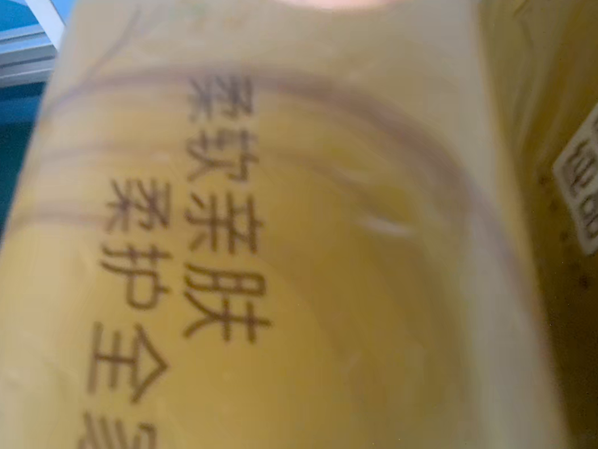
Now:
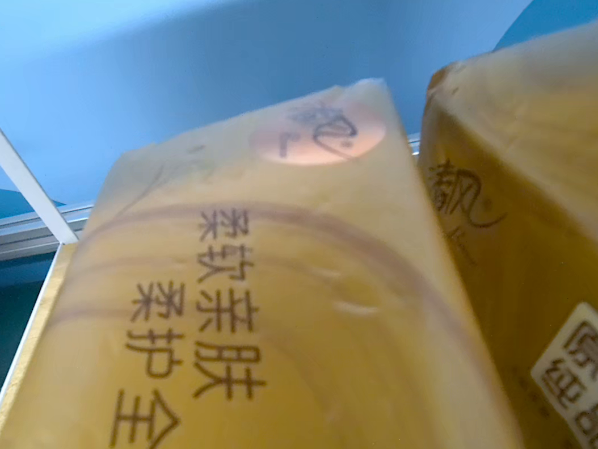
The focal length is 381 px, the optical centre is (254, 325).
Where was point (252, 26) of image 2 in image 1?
out of view
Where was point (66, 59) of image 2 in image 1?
out of view
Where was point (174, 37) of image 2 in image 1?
out of view
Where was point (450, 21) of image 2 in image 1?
out of view
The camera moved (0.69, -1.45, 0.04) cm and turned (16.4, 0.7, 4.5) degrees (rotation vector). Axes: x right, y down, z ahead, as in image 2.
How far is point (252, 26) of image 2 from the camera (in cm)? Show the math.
Match in image 1: out of view, so can't triangulate
Depth ≈ 29.5 cm
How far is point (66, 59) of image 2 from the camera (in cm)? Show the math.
Match in image 1: out of view, so can't triangulate
Depth ≈ 31.5 cm
